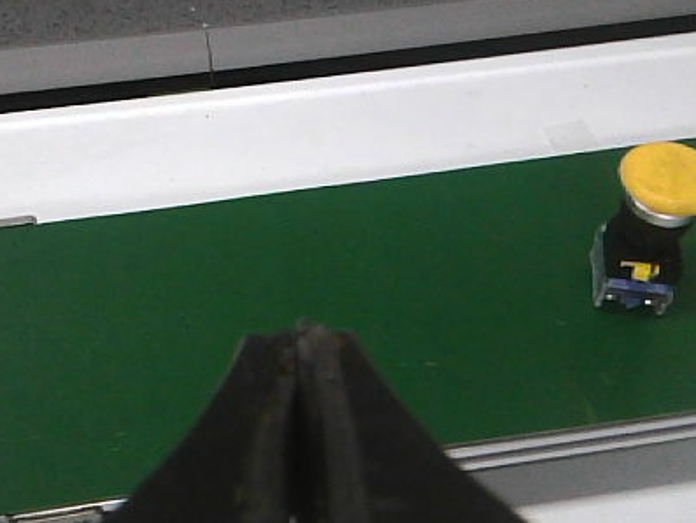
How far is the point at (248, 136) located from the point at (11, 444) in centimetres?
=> 27.0 cm
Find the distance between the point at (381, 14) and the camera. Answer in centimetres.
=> 57.1 cm
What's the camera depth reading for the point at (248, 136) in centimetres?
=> 55.9 cm
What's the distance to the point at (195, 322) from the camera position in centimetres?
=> 39.0 cm
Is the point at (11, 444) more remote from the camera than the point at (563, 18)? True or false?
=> false
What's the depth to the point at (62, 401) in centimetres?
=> 36.4 cm
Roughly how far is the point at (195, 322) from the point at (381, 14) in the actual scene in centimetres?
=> 28.0 cm
